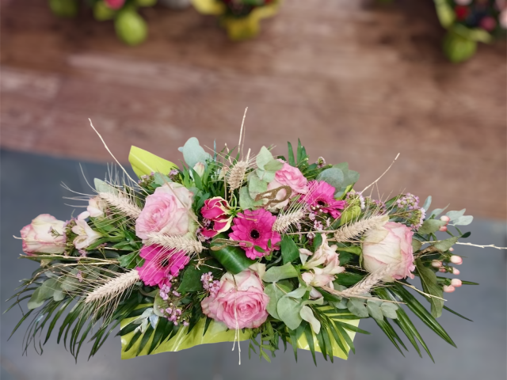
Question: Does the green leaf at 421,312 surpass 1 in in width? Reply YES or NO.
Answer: NO.

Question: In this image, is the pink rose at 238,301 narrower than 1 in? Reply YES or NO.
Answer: NO.

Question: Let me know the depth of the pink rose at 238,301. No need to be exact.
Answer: 26 in.

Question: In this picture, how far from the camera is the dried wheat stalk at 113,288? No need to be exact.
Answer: 25 in.

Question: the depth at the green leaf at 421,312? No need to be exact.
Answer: 28 in.

